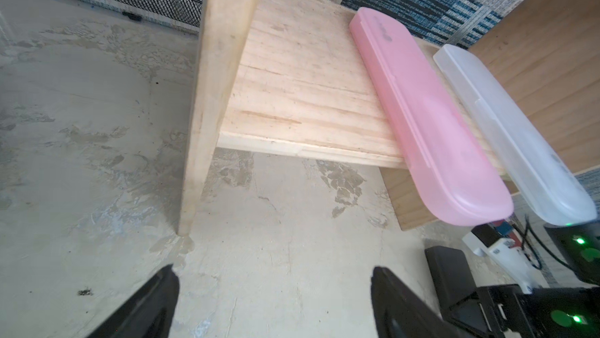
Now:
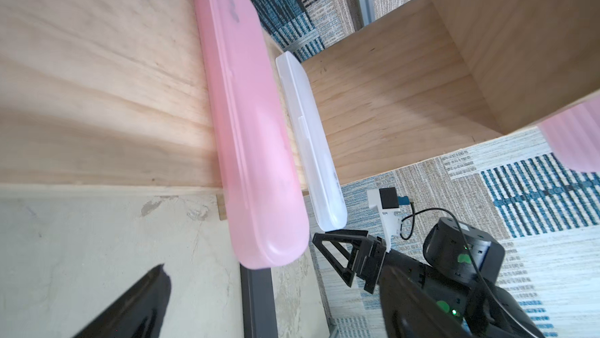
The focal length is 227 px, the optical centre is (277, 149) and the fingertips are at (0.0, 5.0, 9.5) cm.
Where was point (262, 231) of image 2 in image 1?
[449, 187]
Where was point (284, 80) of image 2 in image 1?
[448, 72]
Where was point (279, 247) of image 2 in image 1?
[473, 202]
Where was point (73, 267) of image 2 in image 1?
[298, 246]
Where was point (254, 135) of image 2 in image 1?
[424, 116]
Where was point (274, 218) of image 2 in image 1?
[461, 180]
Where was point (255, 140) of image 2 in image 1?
[426, 119]
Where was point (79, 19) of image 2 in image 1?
[310, 75]
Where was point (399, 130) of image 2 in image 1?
out of view
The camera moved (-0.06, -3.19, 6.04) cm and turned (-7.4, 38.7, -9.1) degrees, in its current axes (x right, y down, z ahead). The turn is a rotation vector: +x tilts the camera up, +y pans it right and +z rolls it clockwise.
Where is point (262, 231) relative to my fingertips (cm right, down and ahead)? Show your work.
Match in image 1: (449, 187)
Lens distortion: small
With the camera's turn undone = (449, 187) rotated by (7.4, -38.7, 9.1) degrees = (266, 162)
Parallax in y = 162 - 231 = -69 px
Pixels from centre = 162 - 149 = 13 px
Depth = (focal length * move down - pixels from centre * move ahead) / parallax = (227 * (-3.19) - 13 * 6.04) / (-69) = (-724.13 - 78.52) / (-69) = -802.65 / (-69) = 11.6 cm
Right of the camera: about -0.8 cm
Down from the camera: about 3.9 cm
Offset = (right, down, depth) - fingertips = (-0.8, 3.9, 11.6) - (0.0, 5.0, 9.5) = (-0.8, -1.1, 2.1) cm
Would closing now pinch that exact spot? no
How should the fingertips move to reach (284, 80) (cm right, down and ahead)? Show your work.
Match in image 1: (448, 72)
Lens distortion: small, but non-square pixels can throw off triangulation
Depth: about 27.9 cm
Right of the camera: about 0.9 cm
Down from the camera: about -8.0 cm
Offset = (right, down, depth) - fingertips = (0.9, -8.0, 27.9) - (0.0, 5.0, 9.5) = (0.9, -13.0, 18.4) cm
Would closing now pinch that exact spot? no
